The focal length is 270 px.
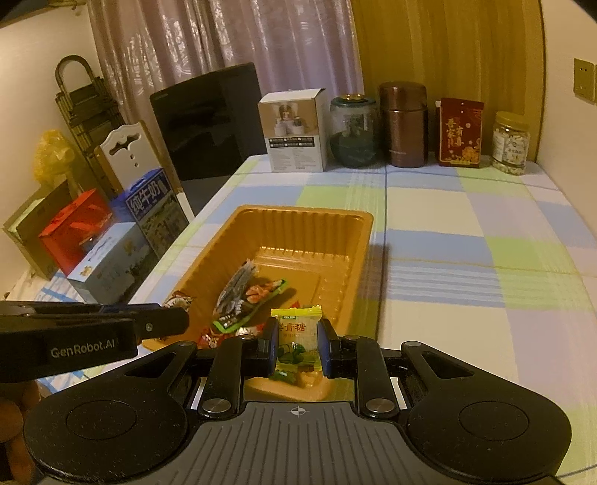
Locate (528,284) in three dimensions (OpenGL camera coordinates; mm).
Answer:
(329, -37, -295)

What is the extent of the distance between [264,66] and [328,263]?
1419mm

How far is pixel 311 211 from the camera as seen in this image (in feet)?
1.319

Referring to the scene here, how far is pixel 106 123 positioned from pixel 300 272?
2.191m

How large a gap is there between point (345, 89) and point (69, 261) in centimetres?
156.7

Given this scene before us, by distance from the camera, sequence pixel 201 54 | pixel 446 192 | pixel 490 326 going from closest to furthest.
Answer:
pixel 490 326 → pixel 446 192 → pixel 201 54

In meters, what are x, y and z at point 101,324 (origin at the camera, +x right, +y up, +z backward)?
(-0.080, -0.027, -0.091)

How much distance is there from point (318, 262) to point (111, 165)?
123.8 cm

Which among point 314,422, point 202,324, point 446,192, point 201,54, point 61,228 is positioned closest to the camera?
point 314,422

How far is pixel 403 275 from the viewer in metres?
0.363

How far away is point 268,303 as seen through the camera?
1.178ft

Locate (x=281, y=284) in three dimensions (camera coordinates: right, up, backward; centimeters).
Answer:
(-2.1, -3.3, -35.9)

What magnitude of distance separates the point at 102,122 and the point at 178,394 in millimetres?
2365

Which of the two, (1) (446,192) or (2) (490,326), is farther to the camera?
(1) (446,192)

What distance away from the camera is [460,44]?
0.424m

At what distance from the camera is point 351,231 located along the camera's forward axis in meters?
0.391

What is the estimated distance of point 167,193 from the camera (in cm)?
93.0

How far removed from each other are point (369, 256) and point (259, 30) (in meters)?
1.485

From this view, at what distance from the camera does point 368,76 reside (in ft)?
1.827

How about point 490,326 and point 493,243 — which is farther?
point 493,243

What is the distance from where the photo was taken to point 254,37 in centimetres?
118.5

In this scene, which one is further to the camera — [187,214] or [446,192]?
[187,214]

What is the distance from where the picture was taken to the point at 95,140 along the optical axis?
1.529 m
